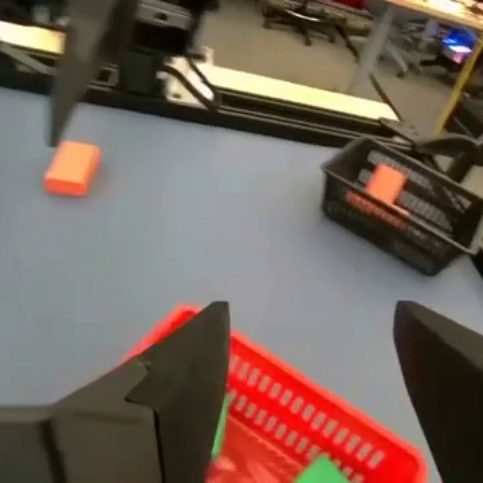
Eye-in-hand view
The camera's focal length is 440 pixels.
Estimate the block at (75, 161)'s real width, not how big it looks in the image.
Something like 3.5 cm.

